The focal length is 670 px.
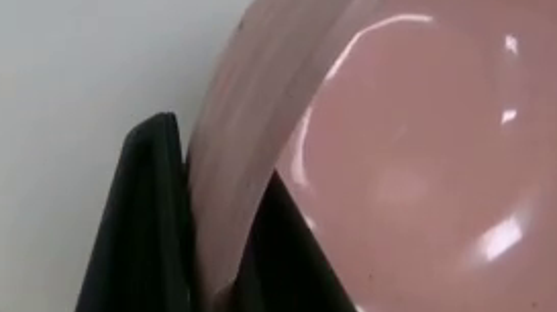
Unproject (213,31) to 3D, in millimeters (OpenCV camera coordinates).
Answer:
(-39, -72, 393)

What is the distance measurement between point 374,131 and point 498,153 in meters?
0.032

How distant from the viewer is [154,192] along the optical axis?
97 millimetres

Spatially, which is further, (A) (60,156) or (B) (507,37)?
(A) (60,156)

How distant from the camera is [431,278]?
16.7cm

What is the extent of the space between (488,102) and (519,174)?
2.0 centimetres

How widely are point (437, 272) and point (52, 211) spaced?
19.9cm

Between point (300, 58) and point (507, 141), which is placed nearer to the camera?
point (300, 58)

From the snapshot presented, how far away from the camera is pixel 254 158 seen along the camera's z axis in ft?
0.261

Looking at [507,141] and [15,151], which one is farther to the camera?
[15,151]

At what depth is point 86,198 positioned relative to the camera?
0.316 metres

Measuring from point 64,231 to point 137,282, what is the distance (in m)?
0.234

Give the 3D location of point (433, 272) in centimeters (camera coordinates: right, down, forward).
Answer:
(3.5, 2.7, 16.7)

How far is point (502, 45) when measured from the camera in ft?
0.508

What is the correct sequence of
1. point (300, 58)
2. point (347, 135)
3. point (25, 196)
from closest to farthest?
point (300, 58)
point (347, 135)
point (25, 196)

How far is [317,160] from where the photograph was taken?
0.148 meters

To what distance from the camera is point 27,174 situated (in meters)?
0.308

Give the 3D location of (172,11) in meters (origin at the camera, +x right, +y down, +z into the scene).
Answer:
(-0.062, -0.084, 0.388)

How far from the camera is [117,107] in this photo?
13.58 inches

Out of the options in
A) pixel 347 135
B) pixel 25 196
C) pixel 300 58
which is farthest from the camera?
pixel 25 196

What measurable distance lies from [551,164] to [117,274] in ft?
0.382

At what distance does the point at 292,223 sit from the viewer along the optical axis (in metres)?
0.092

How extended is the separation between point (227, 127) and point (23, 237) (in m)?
0.235
